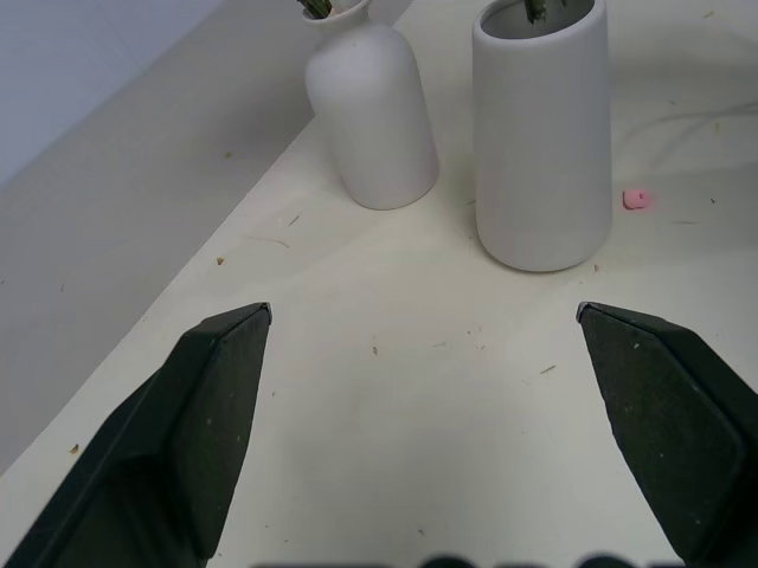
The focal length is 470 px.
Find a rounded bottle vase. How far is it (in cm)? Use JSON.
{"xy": [371, 114], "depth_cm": 29.0}
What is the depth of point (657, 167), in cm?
31.4
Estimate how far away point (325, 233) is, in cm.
36.7
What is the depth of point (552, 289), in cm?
27.9
